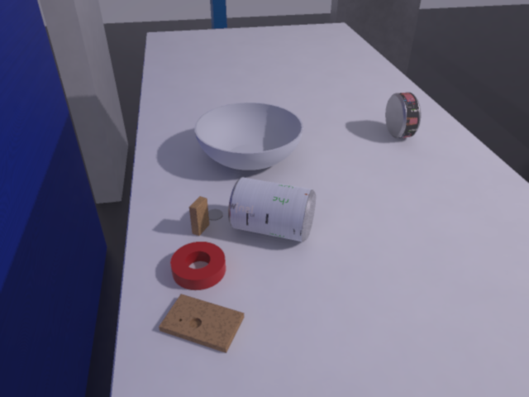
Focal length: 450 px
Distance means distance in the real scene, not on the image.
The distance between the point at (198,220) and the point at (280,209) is 11.9 centimetres.
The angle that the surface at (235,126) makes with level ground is 48 deg.
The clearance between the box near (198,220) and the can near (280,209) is 3.6 centimetres.
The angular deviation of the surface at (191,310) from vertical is 90 deg.
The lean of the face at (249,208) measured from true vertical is 30 deg.
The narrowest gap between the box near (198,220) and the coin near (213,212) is 1.0 centimetres.
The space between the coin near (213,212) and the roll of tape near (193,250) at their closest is 6.7 centimetres.
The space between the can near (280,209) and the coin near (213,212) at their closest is 2.5 centimetres.
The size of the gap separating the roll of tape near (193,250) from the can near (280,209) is 4.0 centimetres.
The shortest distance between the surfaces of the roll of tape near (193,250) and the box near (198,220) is 3.1 centimetres.
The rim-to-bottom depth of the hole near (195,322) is 0.5 centimetres.
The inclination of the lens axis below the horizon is 37 deg.
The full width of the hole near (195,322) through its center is 1.4 centimetres.
